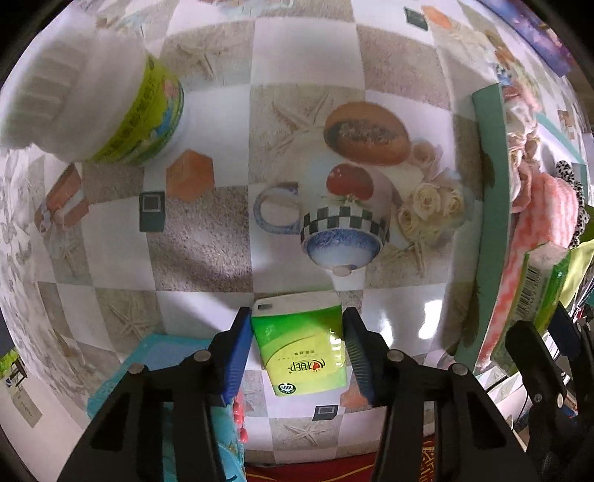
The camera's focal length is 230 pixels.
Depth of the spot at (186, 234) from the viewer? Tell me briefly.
It's roughly 12.0 cm from the lens.
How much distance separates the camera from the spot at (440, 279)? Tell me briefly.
It's 13.6 cm away.
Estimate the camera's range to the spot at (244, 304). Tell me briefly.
The camera is 13.3 cm from the spot at (244, 304).
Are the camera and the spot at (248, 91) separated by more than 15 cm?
no
